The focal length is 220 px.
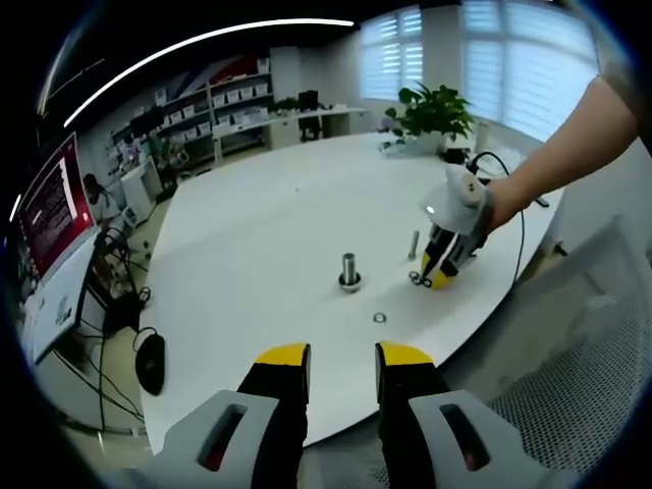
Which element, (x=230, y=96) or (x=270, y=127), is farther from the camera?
(x=230, y=96)

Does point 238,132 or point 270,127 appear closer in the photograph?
point 270,127

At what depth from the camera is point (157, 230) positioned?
2.017 m

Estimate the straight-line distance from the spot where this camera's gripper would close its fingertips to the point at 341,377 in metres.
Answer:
0.164

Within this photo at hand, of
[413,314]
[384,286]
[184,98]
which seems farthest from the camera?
[184,98]

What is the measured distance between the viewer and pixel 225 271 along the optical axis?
1.296 ft

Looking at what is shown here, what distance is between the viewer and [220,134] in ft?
7.174

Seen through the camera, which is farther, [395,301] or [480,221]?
[395,301]

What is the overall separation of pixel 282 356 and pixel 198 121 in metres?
5.460

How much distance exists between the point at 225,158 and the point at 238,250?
4.343 m

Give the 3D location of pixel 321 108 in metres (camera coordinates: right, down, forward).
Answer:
(-0.307, -2.456, 3.211)

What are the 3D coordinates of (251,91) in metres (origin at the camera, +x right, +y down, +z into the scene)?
(-1.992, -3.568, 3.636)

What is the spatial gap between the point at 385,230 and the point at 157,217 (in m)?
3.329

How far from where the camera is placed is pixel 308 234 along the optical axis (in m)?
0.467

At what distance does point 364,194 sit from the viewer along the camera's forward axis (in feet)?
1.964

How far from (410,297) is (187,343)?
38.0cm

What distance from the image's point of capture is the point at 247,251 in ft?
1.435

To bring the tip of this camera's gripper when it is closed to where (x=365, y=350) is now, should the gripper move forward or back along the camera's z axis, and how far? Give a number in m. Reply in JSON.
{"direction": "forward", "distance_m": 0.145}

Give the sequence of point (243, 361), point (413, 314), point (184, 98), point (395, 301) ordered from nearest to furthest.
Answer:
point (243, 361) → point (413, 314) → point (395, 301) → point (184, 98)

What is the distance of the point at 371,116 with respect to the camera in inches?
127.38

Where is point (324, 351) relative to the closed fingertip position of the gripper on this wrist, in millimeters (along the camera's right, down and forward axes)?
(-17, 91, 147)

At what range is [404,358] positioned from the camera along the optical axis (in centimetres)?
8.5

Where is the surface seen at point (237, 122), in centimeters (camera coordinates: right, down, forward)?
(-232.1, -288.7, 395.3)

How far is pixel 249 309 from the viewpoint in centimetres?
32.7

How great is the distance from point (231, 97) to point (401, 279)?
17.446ft

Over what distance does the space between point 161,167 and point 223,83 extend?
7.927 feet

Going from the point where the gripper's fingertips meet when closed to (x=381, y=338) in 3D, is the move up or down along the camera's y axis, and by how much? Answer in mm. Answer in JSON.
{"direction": "down", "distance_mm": 76}
